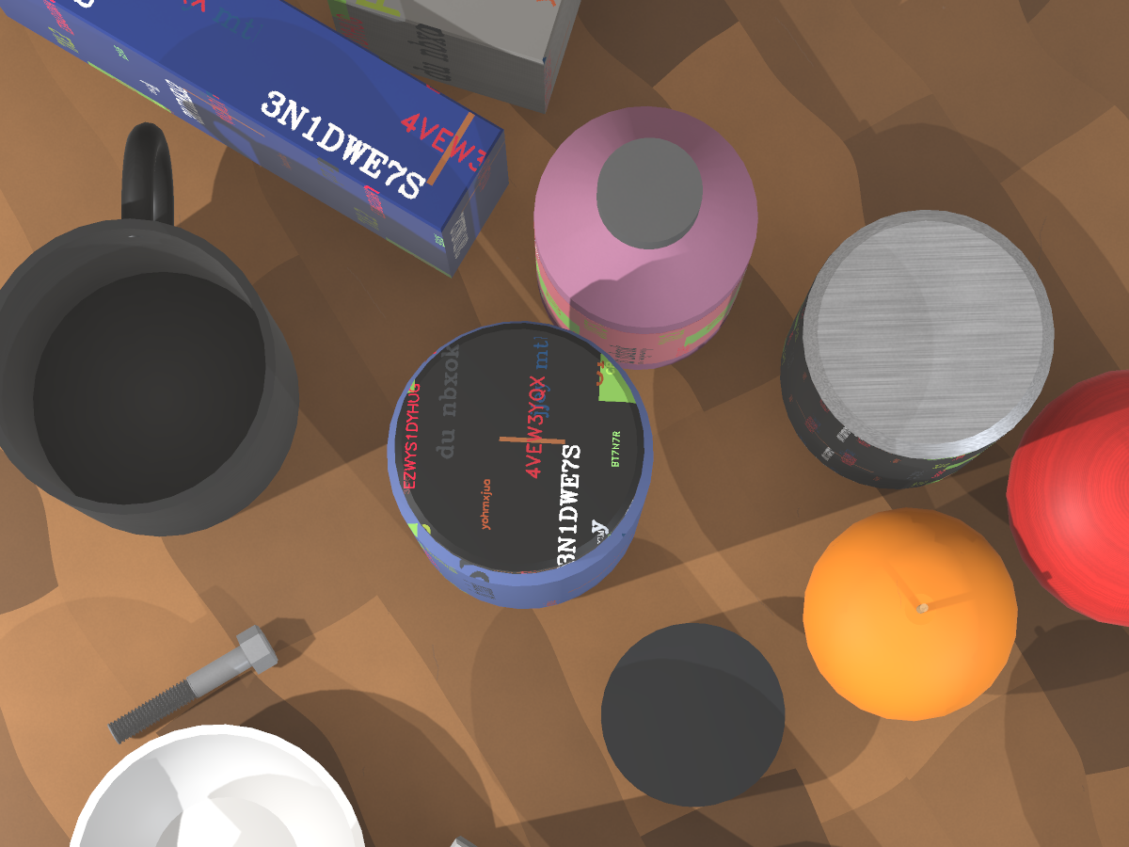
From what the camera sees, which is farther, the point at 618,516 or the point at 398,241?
the point at 398,241

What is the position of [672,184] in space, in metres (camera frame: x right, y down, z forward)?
(0.030, -0.067, 0.938)

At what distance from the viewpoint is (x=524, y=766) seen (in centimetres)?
106.7

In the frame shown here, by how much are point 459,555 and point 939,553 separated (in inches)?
6.78

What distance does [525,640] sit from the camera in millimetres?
1071

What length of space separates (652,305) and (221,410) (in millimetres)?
174

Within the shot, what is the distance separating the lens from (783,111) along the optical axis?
3.575 feet

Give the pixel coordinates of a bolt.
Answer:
(198,683)

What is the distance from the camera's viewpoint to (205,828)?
1061 millimetres

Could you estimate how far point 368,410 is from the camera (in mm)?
1079

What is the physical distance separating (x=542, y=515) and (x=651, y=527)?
157 mm

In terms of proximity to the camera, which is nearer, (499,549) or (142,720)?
(499,549)

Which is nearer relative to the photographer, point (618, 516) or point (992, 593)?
point (618, 516)

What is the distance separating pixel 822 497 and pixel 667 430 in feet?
0.180

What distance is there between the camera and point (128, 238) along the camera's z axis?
101.2 centimetres

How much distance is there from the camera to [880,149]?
1088 mm

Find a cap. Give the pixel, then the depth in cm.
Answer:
[692, 714], 104.7 cm

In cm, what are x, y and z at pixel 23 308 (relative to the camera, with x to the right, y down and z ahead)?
(-16.6, -3.5, 102.0)

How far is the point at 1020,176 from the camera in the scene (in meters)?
1.087
